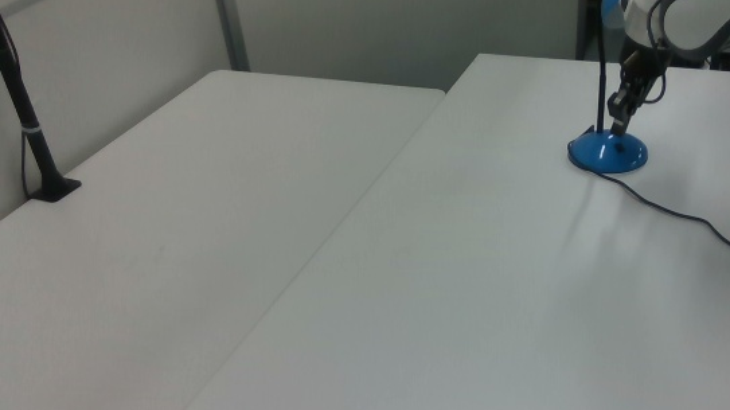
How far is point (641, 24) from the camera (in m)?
1.17
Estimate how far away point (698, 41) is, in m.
1.03
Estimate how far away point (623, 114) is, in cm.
127.1
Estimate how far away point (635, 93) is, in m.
1.26
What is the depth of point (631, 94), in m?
1.26
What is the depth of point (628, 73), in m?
1.23
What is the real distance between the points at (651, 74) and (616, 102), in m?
0.06
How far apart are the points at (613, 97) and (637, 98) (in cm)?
4.8
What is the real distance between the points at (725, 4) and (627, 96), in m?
0.28
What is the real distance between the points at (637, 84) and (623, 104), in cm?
4.1
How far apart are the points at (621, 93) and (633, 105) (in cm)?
4.6
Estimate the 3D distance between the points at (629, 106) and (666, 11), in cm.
25.2
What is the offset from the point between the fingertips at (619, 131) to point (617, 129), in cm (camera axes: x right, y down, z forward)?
-0.6, 0.1, -1.7
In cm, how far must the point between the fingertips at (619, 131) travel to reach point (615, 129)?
1.9
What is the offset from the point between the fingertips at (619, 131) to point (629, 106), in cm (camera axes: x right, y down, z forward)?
0.3, -2.8, -5.9
